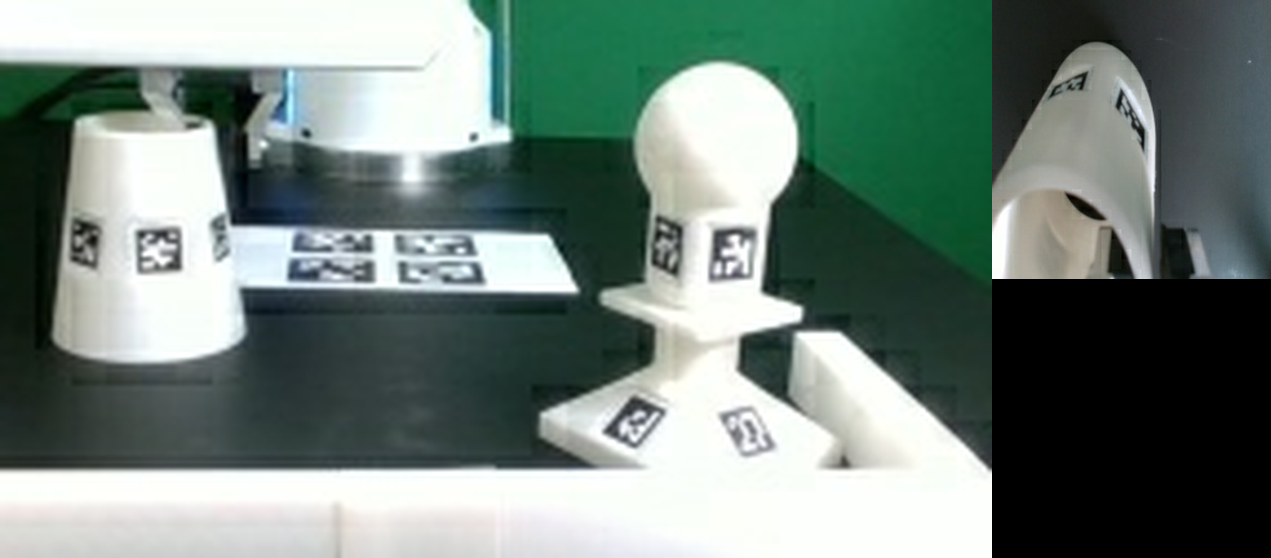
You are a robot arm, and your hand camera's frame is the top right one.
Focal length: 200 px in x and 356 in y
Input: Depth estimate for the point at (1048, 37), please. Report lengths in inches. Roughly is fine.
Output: 6
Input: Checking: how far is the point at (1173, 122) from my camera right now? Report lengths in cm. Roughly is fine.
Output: 16
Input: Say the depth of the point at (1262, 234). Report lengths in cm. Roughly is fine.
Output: 18
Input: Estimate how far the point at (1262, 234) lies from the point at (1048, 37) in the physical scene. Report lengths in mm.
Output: 205
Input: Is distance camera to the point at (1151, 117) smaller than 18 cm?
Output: yes
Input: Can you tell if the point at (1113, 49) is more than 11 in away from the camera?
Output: no
